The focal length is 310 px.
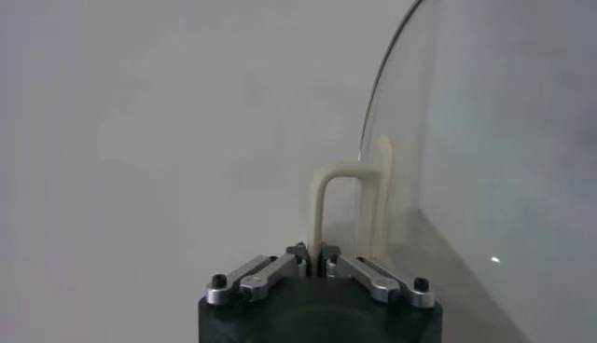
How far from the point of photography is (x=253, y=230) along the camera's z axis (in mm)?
462

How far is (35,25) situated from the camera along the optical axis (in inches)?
18.35

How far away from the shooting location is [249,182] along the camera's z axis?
453 mm

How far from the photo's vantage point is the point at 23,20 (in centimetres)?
46.7

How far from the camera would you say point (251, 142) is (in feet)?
1.465

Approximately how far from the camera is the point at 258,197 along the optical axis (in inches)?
17.87

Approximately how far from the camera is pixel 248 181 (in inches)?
17.85
